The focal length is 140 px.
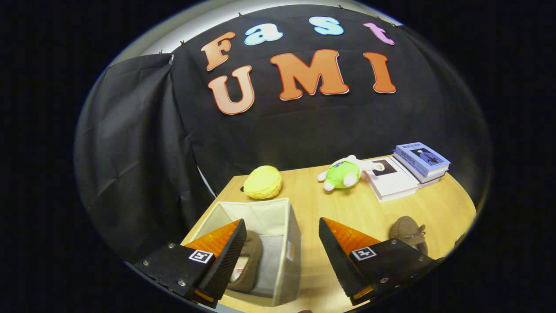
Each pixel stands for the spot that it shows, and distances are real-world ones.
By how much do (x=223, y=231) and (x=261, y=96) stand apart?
2.491 ft

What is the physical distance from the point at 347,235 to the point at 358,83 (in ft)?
2.569

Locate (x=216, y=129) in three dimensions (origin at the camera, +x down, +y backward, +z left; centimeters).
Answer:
(-20.7, -86.4, 40.0)

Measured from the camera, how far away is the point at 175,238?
2.146 ft

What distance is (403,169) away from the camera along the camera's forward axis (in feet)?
1.371

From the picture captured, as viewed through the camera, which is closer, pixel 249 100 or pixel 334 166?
pixel 334 166

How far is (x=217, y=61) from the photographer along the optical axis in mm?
651

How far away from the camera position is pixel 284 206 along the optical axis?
28.8 cm

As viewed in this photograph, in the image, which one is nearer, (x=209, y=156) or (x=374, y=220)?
(x=374, y=220)

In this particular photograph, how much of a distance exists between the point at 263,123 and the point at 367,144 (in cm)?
60.5

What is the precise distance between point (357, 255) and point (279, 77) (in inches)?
31.69

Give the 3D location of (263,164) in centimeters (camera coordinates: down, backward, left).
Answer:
(5.9, -90.7, 9.2)

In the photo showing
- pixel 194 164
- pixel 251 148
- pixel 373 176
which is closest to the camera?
pixel 373 176

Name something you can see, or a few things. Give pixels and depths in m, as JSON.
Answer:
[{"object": "green plush toy", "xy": [344, 174], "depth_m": 0.438}, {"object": "storage box", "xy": [278, 244], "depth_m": 0.323}, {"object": "yellow plush", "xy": [262, 182], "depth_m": 0.533}]

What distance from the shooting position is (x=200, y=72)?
700 mm

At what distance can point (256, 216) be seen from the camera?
0.325m

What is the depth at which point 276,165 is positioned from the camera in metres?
0.887

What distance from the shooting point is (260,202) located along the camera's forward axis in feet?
0.994
